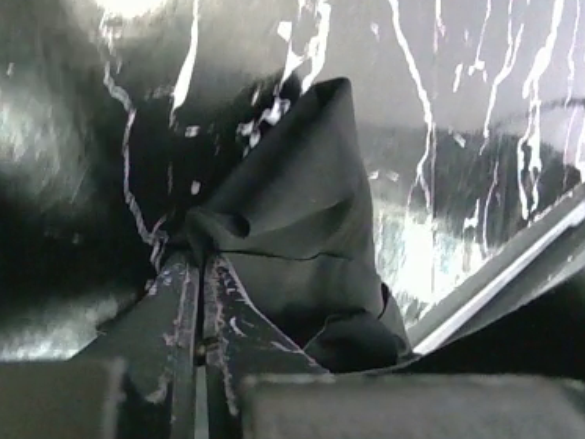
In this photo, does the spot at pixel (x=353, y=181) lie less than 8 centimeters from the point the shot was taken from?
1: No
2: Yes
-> 1
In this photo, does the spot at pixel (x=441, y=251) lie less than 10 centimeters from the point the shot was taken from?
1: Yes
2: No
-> 2
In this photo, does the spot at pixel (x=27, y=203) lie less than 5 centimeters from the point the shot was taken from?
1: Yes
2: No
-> 2
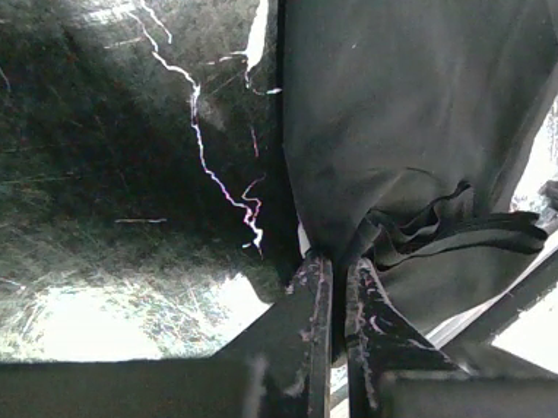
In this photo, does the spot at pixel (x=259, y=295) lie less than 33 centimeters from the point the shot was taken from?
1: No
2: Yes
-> 2
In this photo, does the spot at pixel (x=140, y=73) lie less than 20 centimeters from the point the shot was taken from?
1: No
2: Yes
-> 2
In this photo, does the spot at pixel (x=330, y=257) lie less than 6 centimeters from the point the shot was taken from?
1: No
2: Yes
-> 1
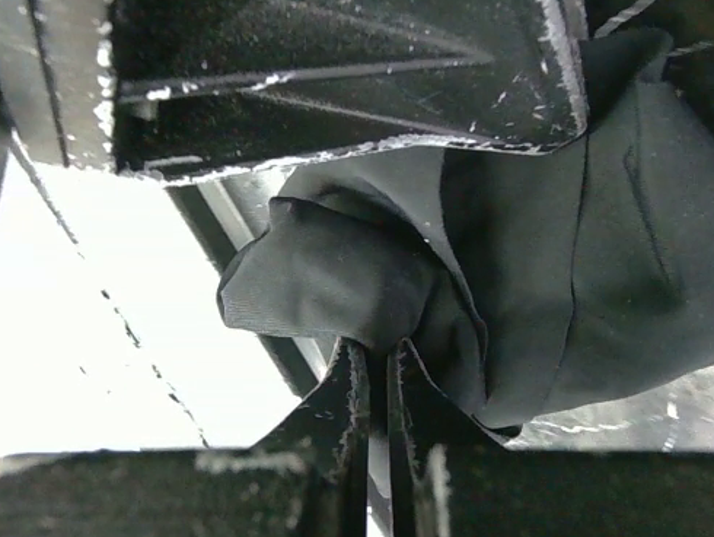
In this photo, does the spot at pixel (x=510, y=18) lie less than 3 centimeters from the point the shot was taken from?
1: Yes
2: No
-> 2
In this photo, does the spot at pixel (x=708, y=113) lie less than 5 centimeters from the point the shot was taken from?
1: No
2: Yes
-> 1
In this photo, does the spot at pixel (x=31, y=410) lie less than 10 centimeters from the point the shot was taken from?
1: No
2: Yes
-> 1
